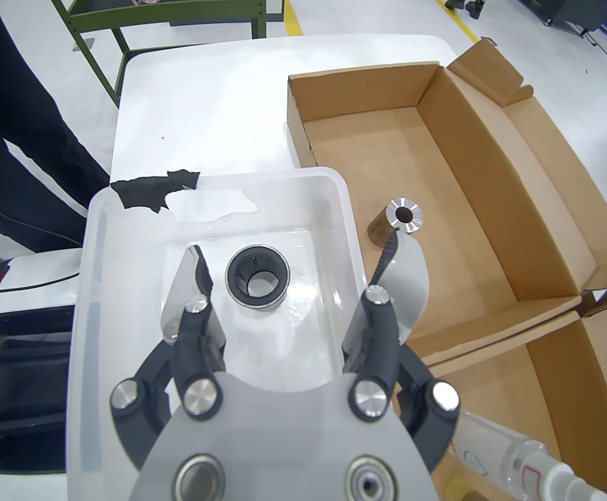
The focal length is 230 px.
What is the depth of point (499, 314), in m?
0.23
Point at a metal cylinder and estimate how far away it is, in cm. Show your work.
Pixel: (403, 214)
Edge pixels: (367, 233), (419, 207)
Apparent span = √((419 - 367)² + (233 - 207)²) = 58 px
Physical span ≈ 6.0 cm
Distance from the camera = focal length × physical span / apparent span = 230 × 6.0 / 58 = 23.8 cm
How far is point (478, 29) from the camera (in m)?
1.53
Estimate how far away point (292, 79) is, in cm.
25.4
